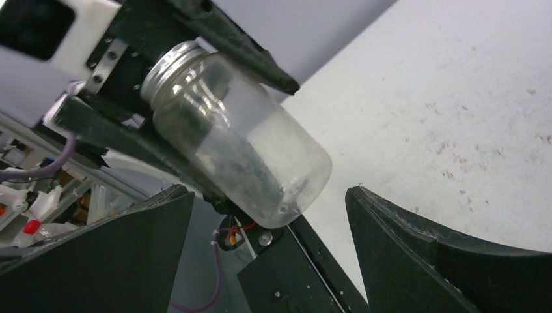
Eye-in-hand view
Q: To pan the camera from the bottle at pixel (221,120) toward the red cap at pixel (33,224), which way should it turn, left or right?
A: Left
Q: Moving from the bottle at pixel (221,120) to the red cap at pixel (33,224), does the horizontal pixel coordinate increase?
A: No
Q: Which of the bottle at pixel (221,120) or the red cap at pixel (33,224) would a wiper moving upward from the image's bottom border reach sooner?
A: The red cap
Q: If you ran a tape measure from the lens to each object, which of the bottle at pixel (221,120) or the red cap at pixel (33,224) would give the smaller reading?
A: The bottle
